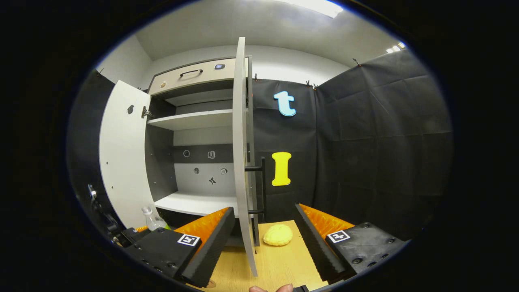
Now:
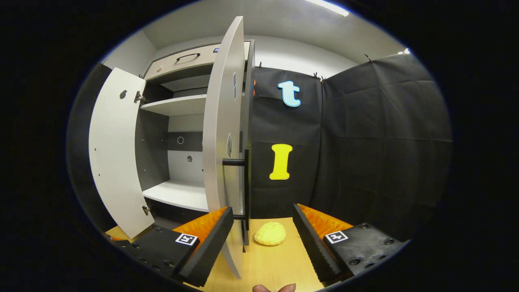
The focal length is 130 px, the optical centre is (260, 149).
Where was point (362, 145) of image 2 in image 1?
[356, 147]
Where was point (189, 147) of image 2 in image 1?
[195, 159]
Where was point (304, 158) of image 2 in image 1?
[303, 164]
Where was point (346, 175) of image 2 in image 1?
[344, 176]
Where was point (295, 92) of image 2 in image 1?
[290, 102]
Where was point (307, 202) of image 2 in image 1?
[309, 203]
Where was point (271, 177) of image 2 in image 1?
[273, 183]
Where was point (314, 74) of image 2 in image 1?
[307, 82]
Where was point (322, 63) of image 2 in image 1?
[315, 70]
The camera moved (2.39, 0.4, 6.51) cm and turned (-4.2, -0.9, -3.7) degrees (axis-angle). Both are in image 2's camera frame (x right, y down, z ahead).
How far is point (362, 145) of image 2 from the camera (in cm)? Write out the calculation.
Match in image 1: (356, 147)
Lens distortion: too large to triangulate
Depth ≈ 66.3 cm
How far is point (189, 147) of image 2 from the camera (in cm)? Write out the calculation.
Match in image 1: (195, 159)
Lens distortion: too large to triangulate
Depth ≈ 70.8 cm
